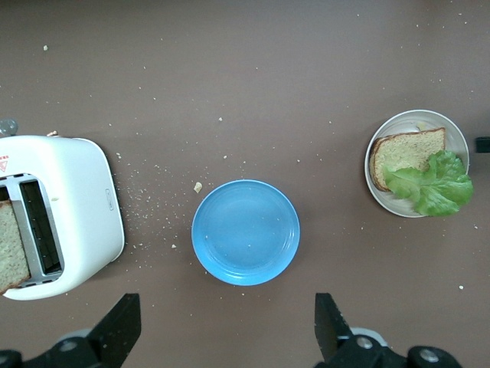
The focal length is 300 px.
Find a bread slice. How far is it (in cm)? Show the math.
Position in the image: (403, 149)
Edges: (369, 167), (435, 153)
Size in pixels = sqrt((435 - 369)^2 + (167 - 153)^2) = 67 px
Physical size: about 12.6 cm
Depth = focal length * physical size / size in pixels = 300 * 12.6 / 67 = 56.4 cm
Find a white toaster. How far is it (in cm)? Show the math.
Position in the image: (57, 179)
Edges: (58, 137), (65, 292)
Size in pixels = sqrt((65 - 58)^2 + (292 - 137)^2) = 155 px
Physical size: about 21.9 cm
Depth = focal length * physical size / size in pixels = 300 * 21.9 / 155 = 42.4 cm
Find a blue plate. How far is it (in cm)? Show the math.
Position in the image: (246, 224)
Edges: (194, 215), (296, 249)
Size in pixels = sqrt((296 - 194)^2 + (249 - 215)^2) = 108 px
Physical size: about 19.7 cm
Depth = focal length * physical size / size in pixels = 300 * 19.7 / 108 = 54.7 cm
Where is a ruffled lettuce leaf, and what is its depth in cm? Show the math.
Position in the image: (438, 191)
Edges: (398, 197), (467, 176)
Size in pixels = sqrt((467 - 398)^2 + (197 - 176)^2) = 72 px
Physical size: about 13.2 cm
Depth = focal length * physical size / size in pixels = 300 * 13.2 / 72 = 55.0 cm
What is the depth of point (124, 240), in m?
0.557
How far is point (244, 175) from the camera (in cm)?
55.5
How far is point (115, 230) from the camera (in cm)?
51.1
